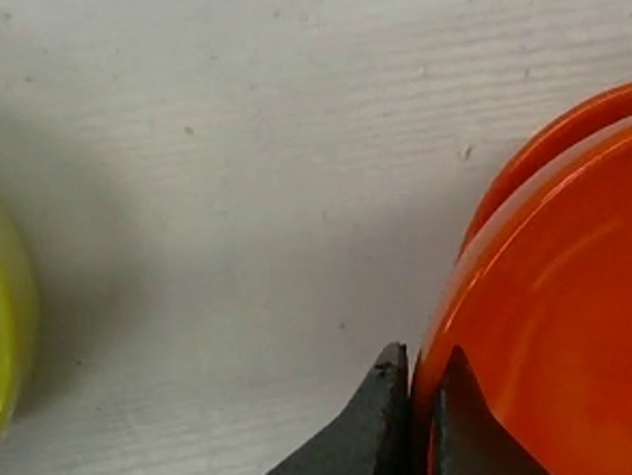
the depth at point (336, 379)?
23.7 cm
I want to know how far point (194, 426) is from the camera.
24.3 cm
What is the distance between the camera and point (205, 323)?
24.1 cm
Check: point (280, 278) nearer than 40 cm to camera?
yes
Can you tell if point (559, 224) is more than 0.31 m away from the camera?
no
